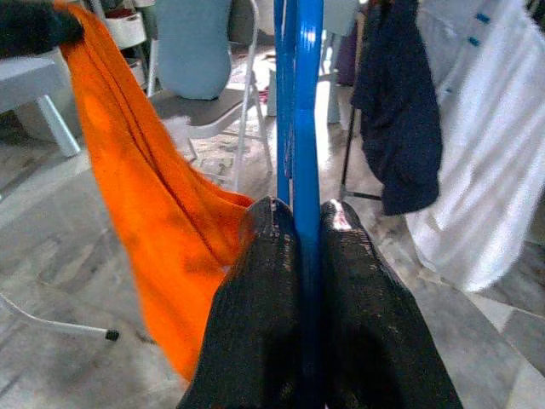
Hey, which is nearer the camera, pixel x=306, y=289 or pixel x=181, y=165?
pixel x=306, y=289
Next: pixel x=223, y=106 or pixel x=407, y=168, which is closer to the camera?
pixel x=407, y=168
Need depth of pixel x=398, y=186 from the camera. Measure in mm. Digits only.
731
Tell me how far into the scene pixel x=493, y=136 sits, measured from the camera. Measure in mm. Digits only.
641
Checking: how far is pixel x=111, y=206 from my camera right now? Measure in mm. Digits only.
231
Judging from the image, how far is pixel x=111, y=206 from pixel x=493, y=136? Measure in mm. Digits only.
673
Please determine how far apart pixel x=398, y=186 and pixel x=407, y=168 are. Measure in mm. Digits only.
58
